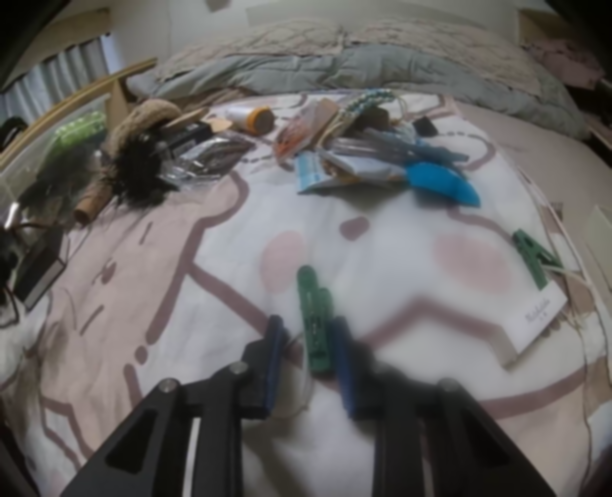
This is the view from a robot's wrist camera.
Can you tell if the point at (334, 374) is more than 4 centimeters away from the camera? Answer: yes
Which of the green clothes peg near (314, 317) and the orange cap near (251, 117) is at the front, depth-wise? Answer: the green clothes peg
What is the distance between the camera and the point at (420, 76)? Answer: 44.8 centimeters
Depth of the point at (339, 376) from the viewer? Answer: 8.2 centimeters
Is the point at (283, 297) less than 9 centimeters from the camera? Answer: no
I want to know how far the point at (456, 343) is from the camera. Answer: 10.0 centimeters
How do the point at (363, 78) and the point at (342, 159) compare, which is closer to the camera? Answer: the point at (342, 159)
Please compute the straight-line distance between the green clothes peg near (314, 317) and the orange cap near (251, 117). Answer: 30.9 centimeters
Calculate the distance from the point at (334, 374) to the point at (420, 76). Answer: 73.6 centimeters
